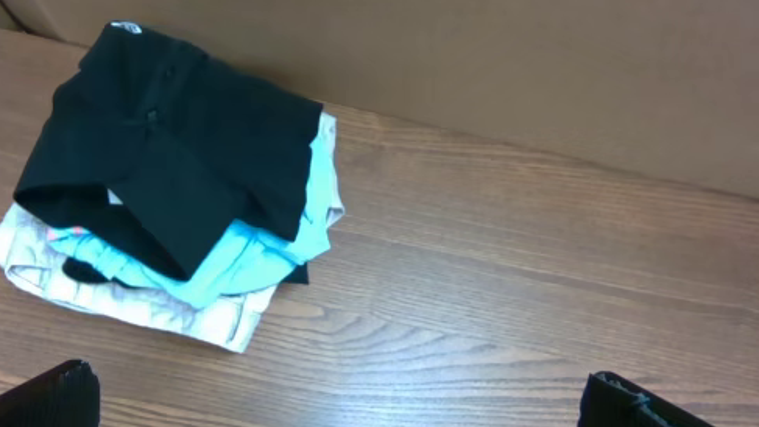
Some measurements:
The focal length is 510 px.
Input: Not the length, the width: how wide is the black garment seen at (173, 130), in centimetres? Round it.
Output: 21
